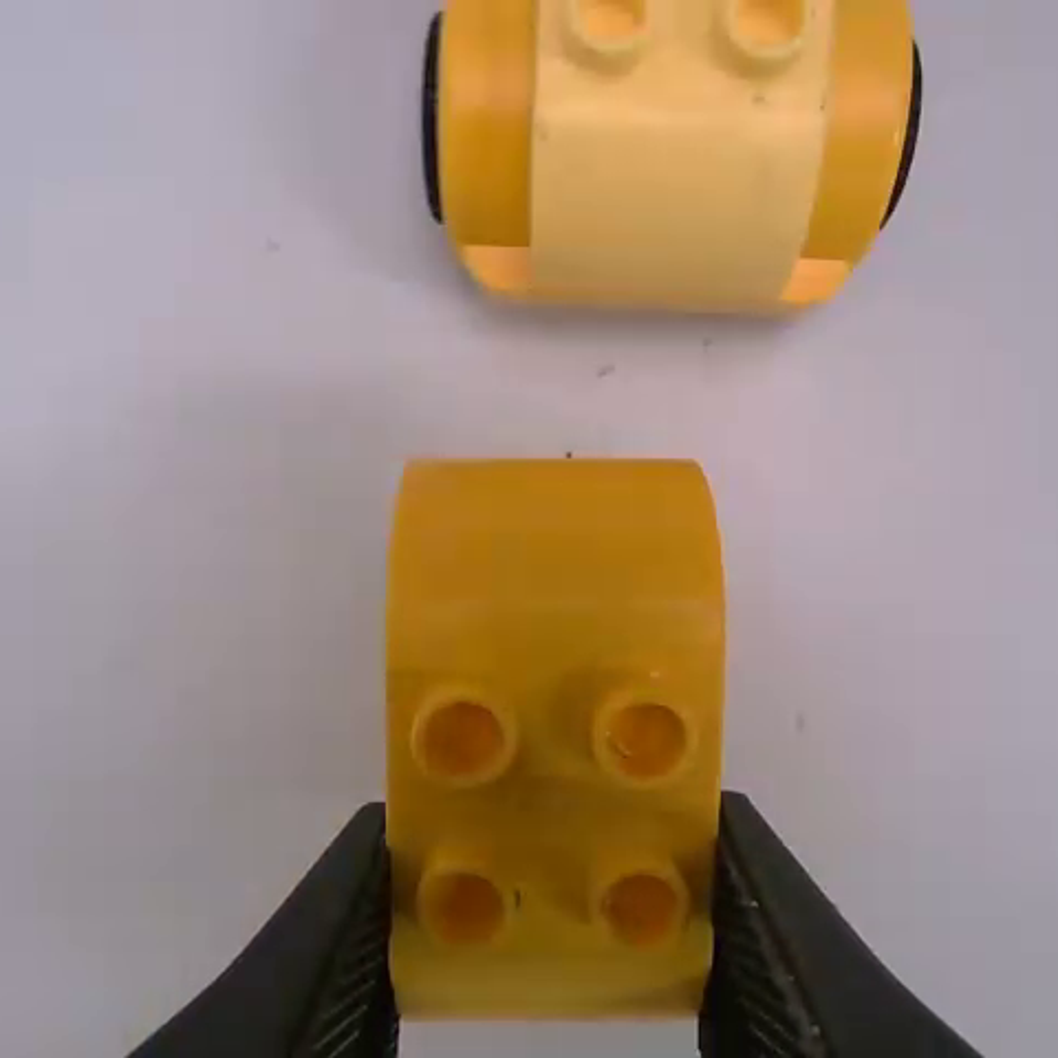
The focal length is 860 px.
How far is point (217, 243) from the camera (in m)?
0.133
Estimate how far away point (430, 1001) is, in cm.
8.5
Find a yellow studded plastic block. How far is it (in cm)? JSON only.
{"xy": [554, 629], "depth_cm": 8.0}
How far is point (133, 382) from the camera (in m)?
0.135
